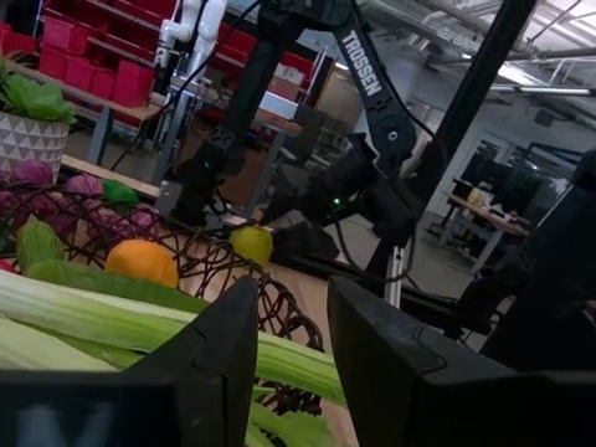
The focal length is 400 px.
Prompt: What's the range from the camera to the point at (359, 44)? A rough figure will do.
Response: Close to 569 millimetres.

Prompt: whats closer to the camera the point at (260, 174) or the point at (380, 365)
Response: That's the point at (380, 365).

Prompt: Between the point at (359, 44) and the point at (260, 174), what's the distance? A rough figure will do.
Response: roughly 2105 millimetres

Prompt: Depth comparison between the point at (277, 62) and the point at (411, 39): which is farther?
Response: The point at (411, 39) is farther.

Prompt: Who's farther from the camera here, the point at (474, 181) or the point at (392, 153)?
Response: The farther one is the point at (474, 181).

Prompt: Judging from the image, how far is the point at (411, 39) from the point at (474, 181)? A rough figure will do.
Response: About 1998 millimetres.

